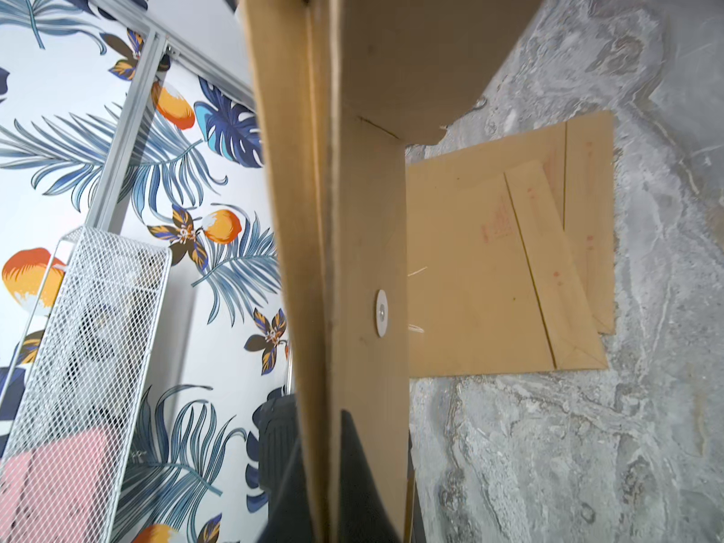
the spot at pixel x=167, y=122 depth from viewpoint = 0.55 meters
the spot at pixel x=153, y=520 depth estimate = 0.44 meters
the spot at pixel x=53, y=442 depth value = 0.29 meters
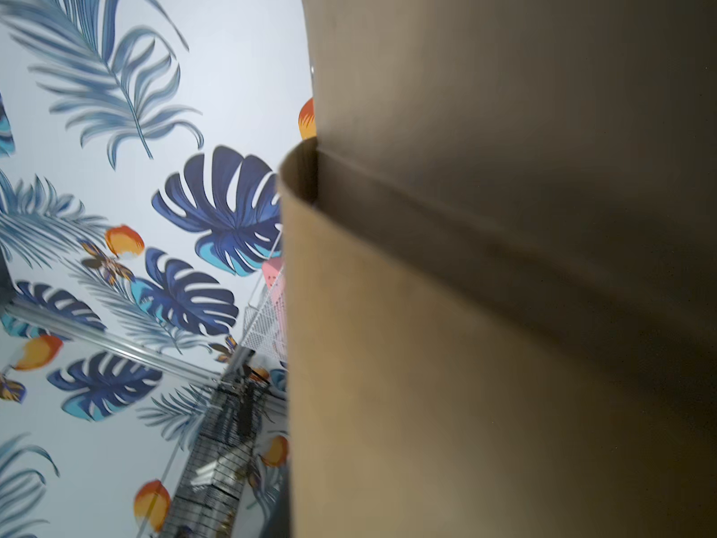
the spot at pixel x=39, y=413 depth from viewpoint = 0.58 meters
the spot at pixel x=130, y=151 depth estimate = 0.43 meters
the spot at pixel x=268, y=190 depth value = 0.47 meters
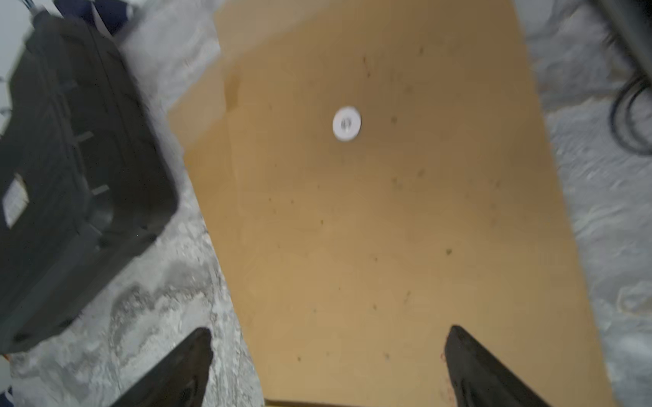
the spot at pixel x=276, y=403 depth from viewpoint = 0.24 meters
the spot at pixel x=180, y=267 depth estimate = 0.31 meters
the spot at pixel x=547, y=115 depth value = 0.16 meters
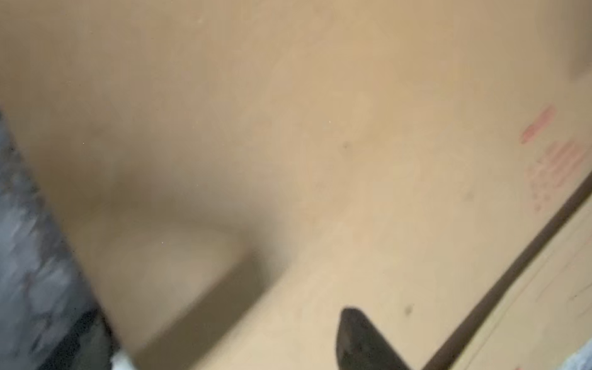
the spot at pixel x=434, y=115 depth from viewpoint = 0.14 meters
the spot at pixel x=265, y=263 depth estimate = 0.12 meters
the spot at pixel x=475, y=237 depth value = 0.17 meters
